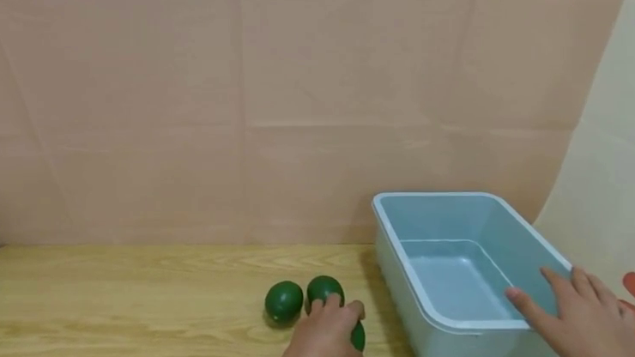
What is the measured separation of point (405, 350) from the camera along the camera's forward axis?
1.969 ft

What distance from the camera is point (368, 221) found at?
0.798 metres

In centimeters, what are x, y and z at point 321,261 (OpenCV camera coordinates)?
(0.5, 16.8, 75.9)

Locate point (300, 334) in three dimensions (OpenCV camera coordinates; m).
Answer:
(-0.020, 0.194, 0.468)

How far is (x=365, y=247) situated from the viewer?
0.816m

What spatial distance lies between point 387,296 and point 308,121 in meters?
0.335

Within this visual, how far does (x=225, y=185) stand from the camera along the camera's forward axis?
68.8 centimetres

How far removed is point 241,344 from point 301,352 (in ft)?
0.602

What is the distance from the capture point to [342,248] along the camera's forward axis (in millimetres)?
807

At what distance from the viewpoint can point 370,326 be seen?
63.0 cm

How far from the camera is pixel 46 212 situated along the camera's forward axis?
2.246 feet

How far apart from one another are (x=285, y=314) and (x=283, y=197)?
8.62 inches

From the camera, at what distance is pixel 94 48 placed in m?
0.519

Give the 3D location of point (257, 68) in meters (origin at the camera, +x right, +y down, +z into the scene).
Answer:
(-0.085, -0.174, 0.564)

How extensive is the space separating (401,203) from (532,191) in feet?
0.926

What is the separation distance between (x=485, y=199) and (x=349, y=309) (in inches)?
13.08

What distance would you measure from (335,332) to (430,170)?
381 mm

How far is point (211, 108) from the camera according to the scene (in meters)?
0.594
